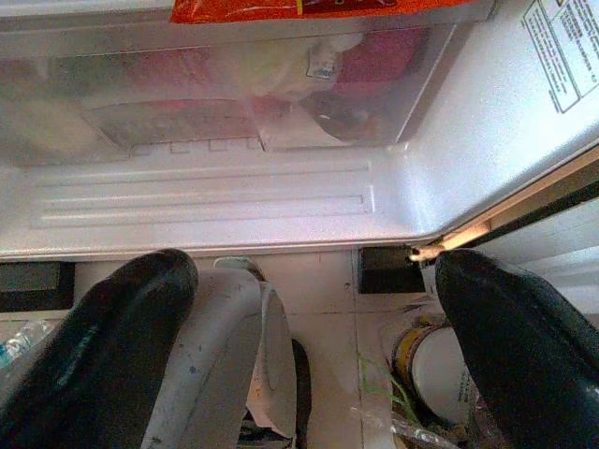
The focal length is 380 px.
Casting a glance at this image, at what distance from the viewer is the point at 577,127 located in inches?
8.47

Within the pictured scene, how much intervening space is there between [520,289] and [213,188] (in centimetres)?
46.5

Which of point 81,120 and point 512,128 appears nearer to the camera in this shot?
point 512,128

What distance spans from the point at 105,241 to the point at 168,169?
129 mm

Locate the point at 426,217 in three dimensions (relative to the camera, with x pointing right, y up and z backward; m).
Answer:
(0.160, 0.003, -0.467)

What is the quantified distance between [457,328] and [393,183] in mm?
409

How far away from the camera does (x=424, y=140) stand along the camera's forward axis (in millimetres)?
465

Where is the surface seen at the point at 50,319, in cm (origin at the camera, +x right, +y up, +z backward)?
(-37.3, -15.1, -58.0)

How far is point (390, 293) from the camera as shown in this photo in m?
0.545

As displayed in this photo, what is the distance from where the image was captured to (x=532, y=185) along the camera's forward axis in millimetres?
269

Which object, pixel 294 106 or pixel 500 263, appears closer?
pixel 500 263

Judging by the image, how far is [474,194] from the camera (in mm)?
364

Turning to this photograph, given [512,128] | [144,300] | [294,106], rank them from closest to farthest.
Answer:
[144,300], [512,128], [294,106]

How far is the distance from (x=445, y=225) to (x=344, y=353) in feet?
0.798

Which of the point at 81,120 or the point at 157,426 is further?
the point at 81,120

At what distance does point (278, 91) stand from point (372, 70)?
0.097m

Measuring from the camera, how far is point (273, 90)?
382 mm

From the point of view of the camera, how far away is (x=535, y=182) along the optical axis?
264 mm

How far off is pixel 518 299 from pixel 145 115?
44.9 cm

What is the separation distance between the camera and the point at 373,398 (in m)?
0.533

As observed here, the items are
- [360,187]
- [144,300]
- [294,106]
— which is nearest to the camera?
[144,300]

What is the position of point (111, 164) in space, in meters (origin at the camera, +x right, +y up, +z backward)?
(-0.254, 0.078, -0.527)

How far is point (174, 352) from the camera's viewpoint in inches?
3.70
